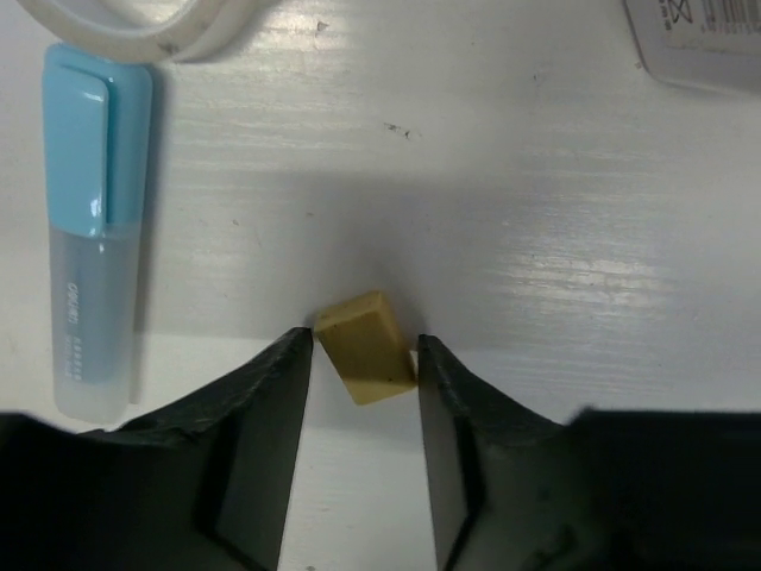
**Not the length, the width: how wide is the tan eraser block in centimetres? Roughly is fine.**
approx. 2 centimetres

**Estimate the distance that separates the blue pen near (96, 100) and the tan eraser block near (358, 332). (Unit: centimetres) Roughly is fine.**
approx. 9 centimetres

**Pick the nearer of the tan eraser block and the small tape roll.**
the small tape roll

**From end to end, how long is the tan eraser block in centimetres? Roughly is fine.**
approx. 3 centimetres

